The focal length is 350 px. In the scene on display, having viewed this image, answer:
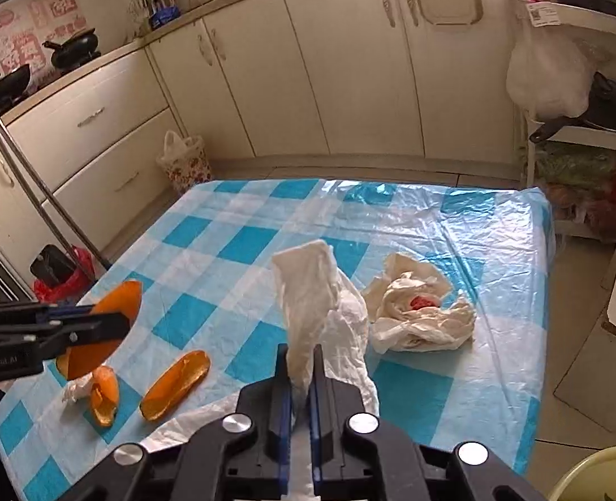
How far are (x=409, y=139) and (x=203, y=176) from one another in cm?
85.0

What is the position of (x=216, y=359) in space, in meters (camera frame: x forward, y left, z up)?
(0.275, 0.076, -0.091)

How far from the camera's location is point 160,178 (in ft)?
4.905

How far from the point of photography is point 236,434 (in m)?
0.070

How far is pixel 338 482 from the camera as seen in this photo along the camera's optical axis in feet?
0.200

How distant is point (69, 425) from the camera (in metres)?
0.245

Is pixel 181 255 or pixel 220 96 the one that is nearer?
pixel 181 255

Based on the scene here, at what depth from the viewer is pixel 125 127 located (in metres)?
1.286

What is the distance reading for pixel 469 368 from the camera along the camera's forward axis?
0.679ft

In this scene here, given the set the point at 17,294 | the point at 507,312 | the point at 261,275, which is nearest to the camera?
the point at 507,312

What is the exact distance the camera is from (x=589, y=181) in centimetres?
64.7

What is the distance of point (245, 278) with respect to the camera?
0.344m

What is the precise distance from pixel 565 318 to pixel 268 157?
1.254m

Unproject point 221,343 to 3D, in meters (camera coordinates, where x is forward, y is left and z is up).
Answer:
(0.288, 0.075, -0.080)

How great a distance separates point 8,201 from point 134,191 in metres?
0.586

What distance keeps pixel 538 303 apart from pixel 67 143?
4.812 ft

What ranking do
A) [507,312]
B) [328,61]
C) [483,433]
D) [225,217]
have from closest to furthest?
[483,433] < [507,312] < [225,217] < [328,61]

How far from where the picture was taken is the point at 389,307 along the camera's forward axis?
0.740 ft

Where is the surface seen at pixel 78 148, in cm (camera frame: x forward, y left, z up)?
(111.7, 89.7, 41.7)

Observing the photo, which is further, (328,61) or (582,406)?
(328,61)

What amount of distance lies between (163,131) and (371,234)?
56.76 inches

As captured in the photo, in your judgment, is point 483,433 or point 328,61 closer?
point 483,433

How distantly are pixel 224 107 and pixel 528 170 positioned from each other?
1165 millimetres
